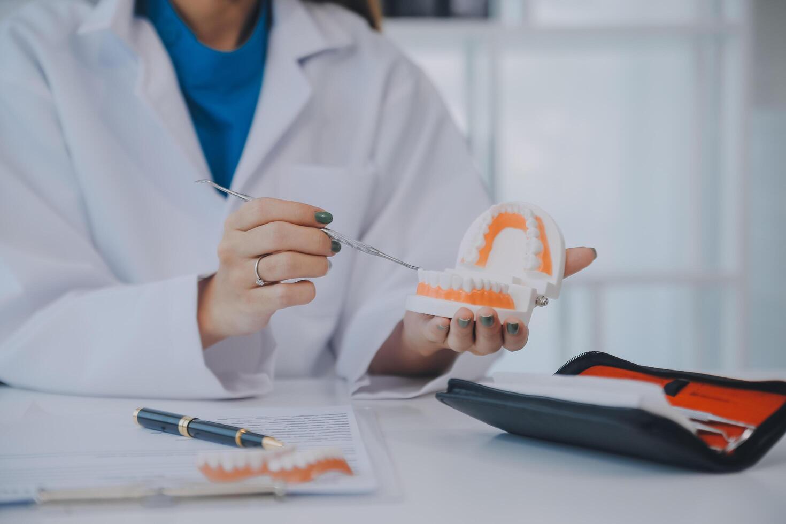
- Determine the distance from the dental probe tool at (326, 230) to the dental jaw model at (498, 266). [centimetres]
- 12.0 centimetres
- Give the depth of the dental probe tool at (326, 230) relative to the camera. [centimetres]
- 70.3 centimetres
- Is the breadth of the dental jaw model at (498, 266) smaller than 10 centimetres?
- yes
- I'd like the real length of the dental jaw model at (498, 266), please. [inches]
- 4.4 inches
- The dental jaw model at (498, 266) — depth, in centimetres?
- 71.7 centimetres
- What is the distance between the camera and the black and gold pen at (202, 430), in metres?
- 0.623 metres
